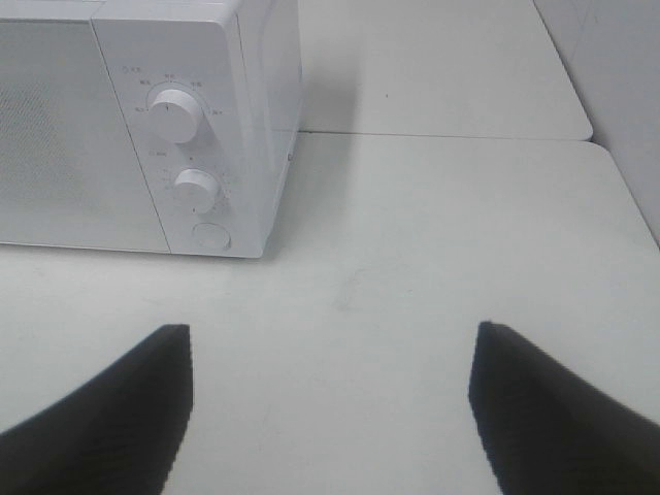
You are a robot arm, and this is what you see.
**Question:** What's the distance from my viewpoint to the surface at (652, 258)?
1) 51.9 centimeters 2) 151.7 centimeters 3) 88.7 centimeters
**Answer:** 1

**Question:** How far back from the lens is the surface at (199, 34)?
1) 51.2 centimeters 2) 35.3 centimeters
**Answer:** 2

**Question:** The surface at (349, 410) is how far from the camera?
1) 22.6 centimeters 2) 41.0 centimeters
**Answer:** 2

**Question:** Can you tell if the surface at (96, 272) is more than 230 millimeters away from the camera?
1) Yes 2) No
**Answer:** 1

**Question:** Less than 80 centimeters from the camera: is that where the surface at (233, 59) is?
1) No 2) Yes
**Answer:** 2

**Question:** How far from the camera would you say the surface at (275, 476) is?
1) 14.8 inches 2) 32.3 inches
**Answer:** 1

